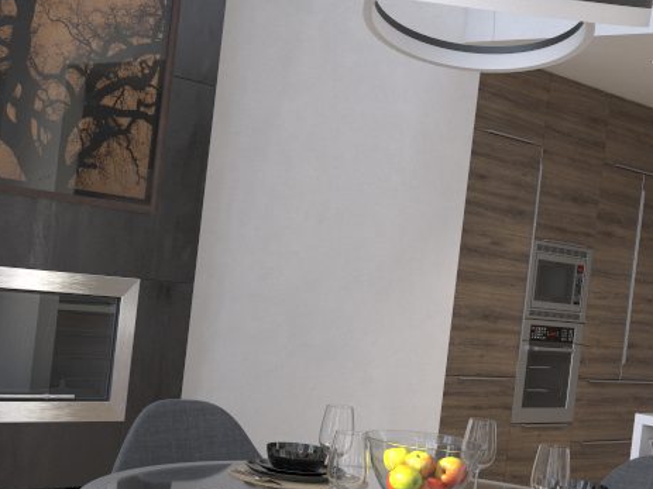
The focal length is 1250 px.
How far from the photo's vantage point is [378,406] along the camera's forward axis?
590cm

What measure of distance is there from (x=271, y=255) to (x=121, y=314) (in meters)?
1.05

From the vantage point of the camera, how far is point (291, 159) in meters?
5.41

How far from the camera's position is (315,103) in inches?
216

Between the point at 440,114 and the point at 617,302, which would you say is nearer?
the point at 440,114

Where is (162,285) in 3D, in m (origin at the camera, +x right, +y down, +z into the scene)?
(-0.59, 0.15, 4.58)

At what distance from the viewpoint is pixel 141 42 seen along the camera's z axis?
4.43 m

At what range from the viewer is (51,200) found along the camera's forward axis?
424 cm

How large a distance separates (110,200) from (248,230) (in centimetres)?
99

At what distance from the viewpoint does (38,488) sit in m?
4.27

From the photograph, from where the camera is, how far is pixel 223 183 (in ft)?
16.9

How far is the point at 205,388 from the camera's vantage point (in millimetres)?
5162

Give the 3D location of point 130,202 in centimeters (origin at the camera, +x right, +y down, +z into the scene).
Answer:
(-68, -15, 444)

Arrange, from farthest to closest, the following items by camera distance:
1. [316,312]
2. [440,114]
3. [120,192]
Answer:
[440,114], [316,312], [120,192]

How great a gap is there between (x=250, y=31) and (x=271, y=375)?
1.45m

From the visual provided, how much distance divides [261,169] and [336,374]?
1034mm

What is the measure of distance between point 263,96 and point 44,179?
1327 millimetres

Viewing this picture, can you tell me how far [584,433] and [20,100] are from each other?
422 centimetres

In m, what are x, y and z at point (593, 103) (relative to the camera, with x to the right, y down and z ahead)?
(1.50, -0.79, 6.98)

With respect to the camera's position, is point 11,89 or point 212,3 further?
point 212,3

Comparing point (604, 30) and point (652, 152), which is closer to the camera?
point (604, 30)

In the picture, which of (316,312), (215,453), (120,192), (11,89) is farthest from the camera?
(316,312)

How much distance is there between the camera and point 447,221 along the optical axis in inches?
243
